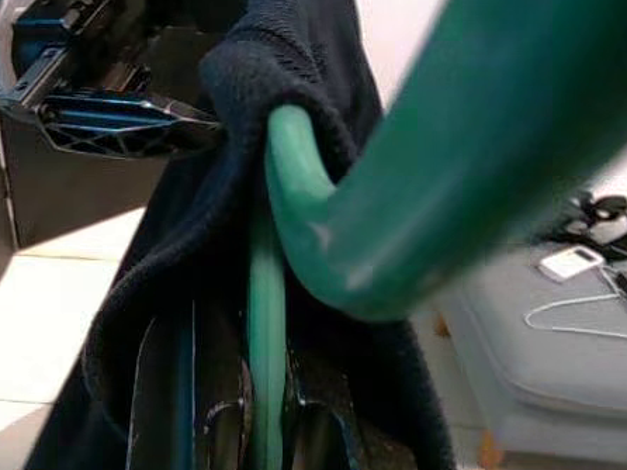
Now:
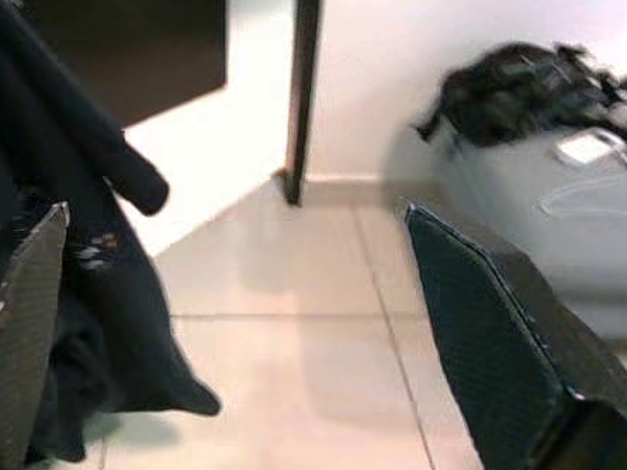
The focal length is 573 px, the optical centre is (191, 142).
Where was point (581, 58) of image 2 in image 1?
hidden
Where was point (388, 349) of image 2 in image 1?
hidden
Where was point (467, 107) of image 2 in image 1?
hidden
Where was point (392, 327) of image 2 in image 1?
hidden
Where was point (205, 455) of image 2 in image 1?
out of view
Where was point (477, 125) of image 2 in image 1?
hidden
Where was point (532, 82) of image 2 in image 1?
hidden
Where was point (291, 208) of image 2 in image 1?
hidden
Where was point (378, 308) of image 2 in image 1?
hidden
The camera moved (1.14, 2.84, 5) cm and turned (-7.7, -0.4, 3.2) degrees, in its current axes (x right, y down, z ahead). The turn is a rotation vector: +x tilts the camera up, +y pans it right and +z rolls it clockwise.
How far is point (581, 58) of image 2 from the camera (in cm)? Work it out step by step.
Same point in image 1: hidden, so can't triangulate
Estimated depth: about 90.0 cm
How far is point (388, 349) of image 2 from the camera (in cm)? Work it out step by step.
Same point in image 1: hidden, so can't triangulate
Estimated depth: about 103.1 cm
